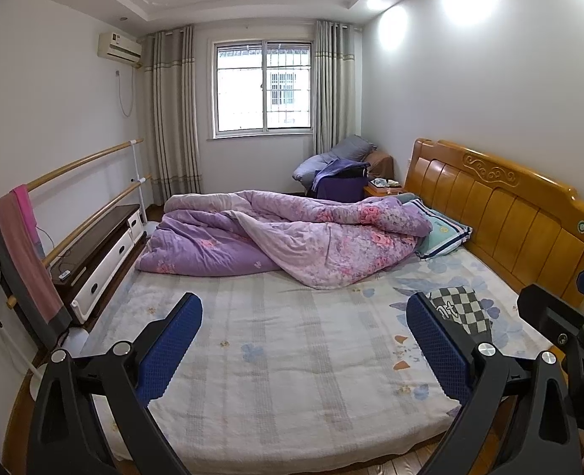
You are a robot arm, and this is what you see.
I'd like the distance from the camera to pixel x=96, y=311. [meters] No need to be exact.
It's about 1.45 meters away.
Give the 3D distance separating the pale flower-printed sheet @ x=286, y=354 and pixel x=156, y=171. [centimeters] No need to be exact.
317 centimeters or so.
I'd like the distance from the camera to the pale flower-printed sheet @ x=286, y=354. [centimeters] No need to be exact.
83 centimeters, roughly.
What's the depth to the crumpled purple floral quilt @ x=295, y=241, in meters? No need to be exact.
About 1.31 meters.
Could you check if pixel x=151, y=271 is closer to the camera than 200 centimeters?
Yep.
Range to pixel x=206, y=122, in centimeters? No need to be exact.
299 centimeters or so.
